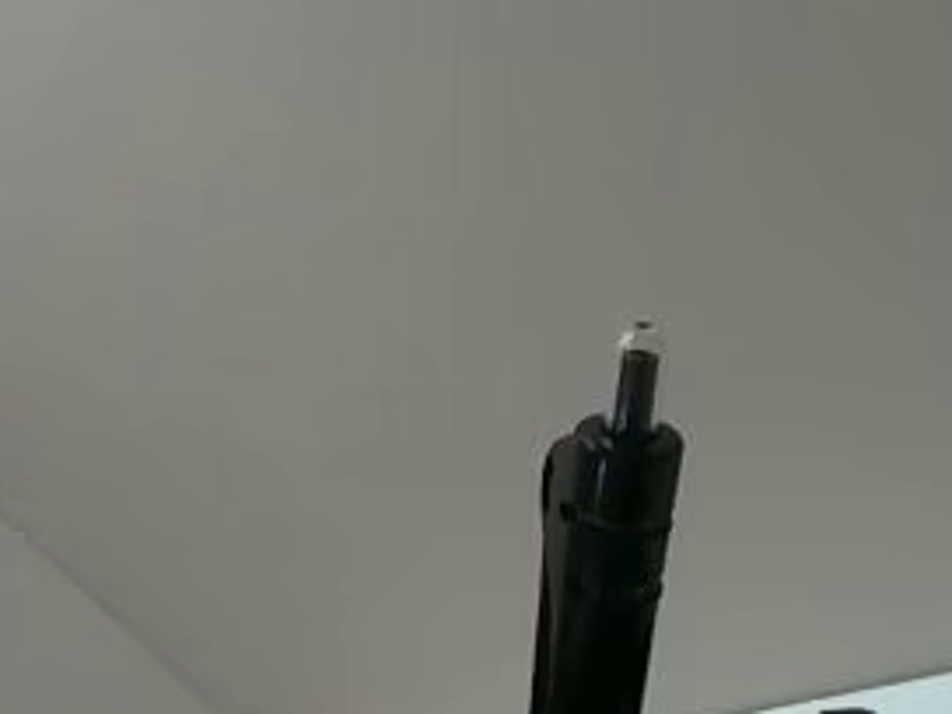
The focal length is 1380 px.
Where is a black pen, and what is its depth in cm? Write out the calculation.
Location: (610, 470)
Opposite edges: (535, 678), (642, 694)
Span in the image = √((642 − 535)² + (694 − 678)²) = 108 px
Physical span ≈ 1.2 cm
Depth = focal length × physical span ÷ span in the image = 1380 × 1.2 ÷ 108 = 15.3 cm
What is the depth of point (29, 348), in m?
0.702
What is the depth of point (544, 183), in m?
0.461
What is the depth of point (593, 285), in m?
0.485
